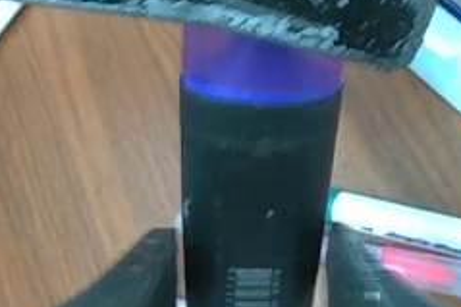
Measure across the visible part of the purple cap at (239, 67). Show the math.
True size ≈ 2.5 cm
Edges: (183, 56), (338, 87)
Apparent size = √((338 - 183)² + (87 - 56)²) = 158 px
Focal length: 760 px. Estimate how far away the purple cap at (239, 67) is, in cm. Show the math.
Distance from the camera = focal length · true size / apparent size = 760 · 2.5 / 158 = 12.0 cm
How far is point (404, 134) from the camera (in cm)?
27.9
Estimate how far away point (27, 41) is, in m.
0.339
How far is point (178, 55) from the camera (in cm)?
31.3
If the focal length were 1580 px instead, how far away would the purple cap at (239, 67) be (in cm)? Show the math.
Distance from the camera = focal length · true size / apparent size = 1580 · 2.5 / 158 = 25.0 cm
